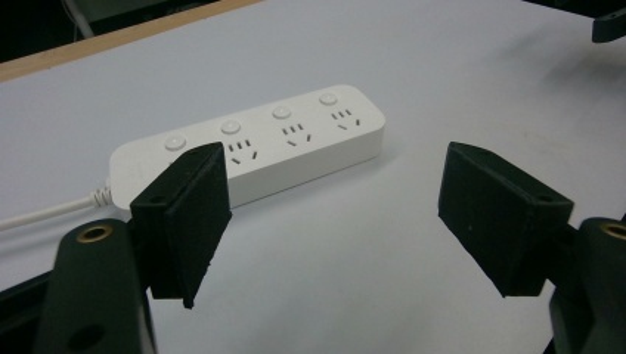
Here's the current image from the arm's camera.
Question: Would the surface at (570,121) be farther from the viewpoint than the power strip @ (251,151)?
Answer: yes

Question: Estimate the camera's range to the surface at (586,186). A rough figure will do.
Answer: approx. 25 cm

Question: Taking 49 cm as the threshold, is the surface at (383,267) beyond it from the camera?
Answer: no

Question: Assess if the surface at (538,260) is at a larger distance from the camera than the surface at (461,213).
Answer: no

Question: So how far away from us is the surface at (449,214) in this picture? A rough figure will do.
Answer: approx. 11 cm

